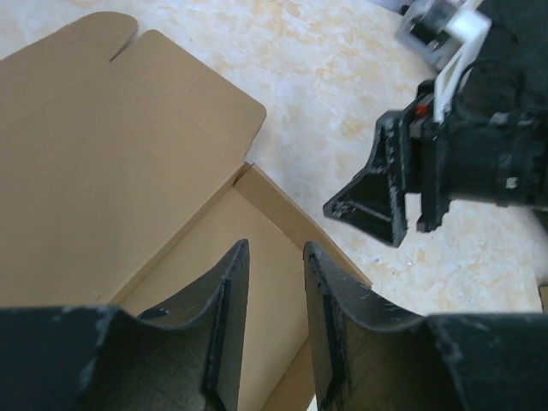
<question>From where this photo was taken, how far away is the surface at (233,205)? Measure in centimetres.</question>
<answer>That's 37.6 centimetres.</answer>
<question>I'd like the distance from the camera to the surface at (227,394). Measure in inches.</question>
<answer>Somewhere near 3.2 inches.</answer>
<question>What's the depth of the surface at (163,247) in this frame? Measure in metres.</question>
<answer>Maybe 0.287 metres.</answer>
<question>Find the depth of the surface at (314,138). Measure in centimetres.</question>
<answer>That's 44.4 centimetres.</answer>
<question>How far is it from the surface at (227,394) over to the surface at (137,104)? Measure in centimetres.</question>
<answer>Estimated: 29.8 centimetres.</answer>
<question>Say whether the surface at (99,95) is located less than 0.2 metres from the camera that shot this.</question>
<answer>Nope.</answer>
